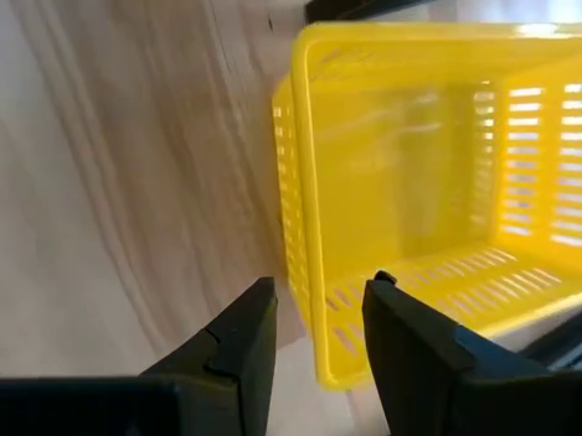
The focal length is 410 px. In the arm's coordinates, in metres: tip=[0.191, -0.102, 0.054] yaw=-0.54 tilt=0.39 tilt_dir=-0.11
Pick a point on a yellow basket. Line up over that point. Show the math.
Yellow basket: at (457, 125)
Where the gripper would land: (250, 236)
Error right in the picture ~ 0.107 m
Error up in the picture ~ 0.049 m
Picture right, in the arm's axes = (cos(yaw), sin(yaw)) = (cos(-0.54), sin(-0.54)) = (0.858, -0.514)
Picture up, in the arm's axes = (-sin(yaw), cos(yaw)) = (0.514, 0.858)
Move = error right * picture right + error up * picture up = 0.107 * (0.858, -0.514) + 0.049 * (0.514, 0.858) = (0.117, -0.013) m
Goal = tip + move = (0.191, -0.102) + (0.117, -0.013) = (0.308, -0.115) m
Length of the move = sqrt(0.117**2 + (-0.013)**2) = 0.118 m
Lined up to begin with (within 0.02 m)? 0.118 >= 0.02, so no
